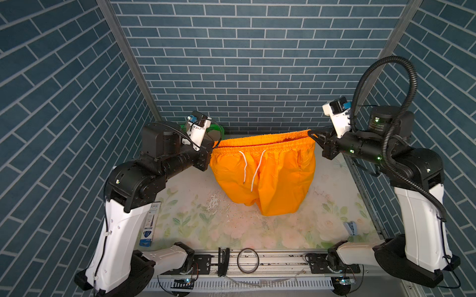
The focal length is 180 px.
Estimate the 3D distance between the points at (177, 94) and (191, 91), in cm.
9.2
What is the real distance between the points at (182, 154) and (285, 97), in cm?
80.5
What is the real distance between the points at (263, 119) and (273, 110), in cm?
9.8
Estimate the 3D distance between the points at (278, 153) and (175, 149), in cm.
32.3
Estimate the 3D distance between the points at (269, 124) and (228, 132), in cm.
29.5
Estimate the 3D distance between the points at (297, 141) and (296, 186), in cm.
35.5
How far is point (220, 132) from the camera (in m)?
1.161
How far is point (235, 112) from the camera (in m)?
1.142
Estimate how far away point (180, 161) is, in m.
0.419
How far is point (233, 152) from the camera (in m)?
0.578
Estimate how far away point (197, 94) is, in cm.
105.1
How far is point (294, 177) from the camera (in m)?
0.777
